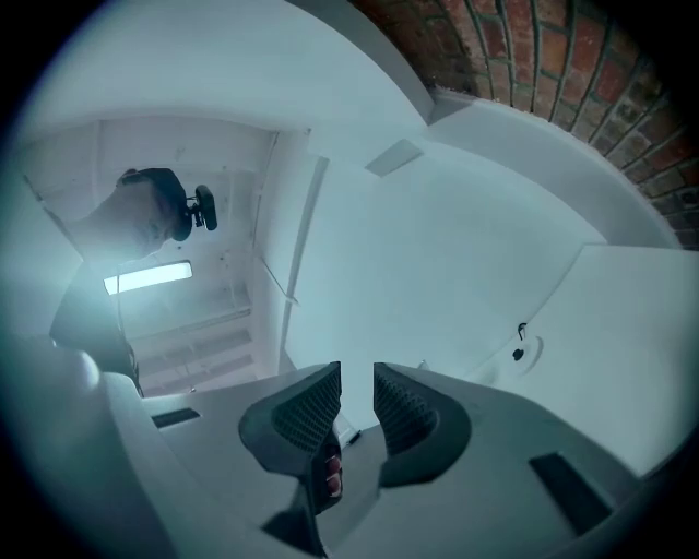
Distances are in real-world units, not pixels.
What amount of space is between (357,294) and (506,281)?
0.68 meters

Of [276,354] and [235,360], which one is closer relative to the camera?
[276,354]

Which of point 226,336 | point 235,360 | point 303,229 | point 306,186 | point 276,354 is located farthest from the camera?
point 235,360

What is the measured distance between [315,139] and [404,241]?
0.74m

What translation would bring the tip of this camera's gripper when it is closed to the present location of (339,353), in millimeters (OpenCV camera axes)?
(-109, 455, 1015)

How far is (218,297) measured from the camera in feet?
6.56

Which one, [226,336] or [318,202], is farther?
[226,336]

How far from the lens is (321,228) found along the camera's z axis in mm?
1010

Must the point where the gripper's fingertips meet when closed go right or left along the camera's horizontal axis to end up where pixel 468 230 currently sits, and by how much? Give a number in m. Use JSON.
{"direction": "right", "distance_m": 0.400}

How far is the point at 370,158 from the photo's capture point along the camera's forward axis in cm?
54.4

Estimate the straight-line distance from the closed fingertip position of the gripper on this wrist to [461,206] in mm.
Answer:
632

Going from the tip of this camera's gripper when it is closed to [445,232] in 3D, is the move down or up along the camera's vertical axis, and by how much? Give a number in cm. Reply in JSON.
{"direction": "up", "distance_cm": 23.8}

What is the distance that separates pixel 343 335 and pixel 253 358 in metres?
3.56

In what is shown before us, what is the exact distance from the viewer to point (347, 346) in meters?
1.04

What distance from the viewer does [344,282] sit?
37.58 inches

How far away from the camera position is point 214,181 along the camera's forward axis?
1.13m

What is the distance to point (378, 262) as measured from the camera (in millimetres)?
779

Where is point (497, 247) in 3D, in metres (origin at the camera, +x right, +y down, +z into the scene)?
(0.470, -0.115, 0.445)

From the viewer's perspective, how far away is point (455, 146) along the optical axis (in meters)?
0.35

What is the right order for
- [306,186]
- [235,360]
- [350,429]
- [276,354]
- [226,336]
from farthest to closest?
[235,360], [226,336], [276,354], [350,429], [306,186]

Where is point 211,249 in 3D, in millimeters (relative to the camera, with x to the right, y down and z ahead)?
(-1645, -370, 1525)

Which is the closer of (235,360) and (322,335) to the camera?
(322,335)

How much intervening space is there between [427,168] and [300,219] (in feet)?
2.70

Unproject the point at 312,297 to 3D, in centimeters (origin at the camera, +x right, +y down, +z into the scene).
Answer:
(-31.7, 11.7, 120.7)

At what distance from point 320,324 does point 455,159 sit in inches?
48.00

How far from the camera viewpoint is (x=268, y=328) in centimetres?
198.8

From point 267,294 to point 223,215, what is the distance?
3.213ft
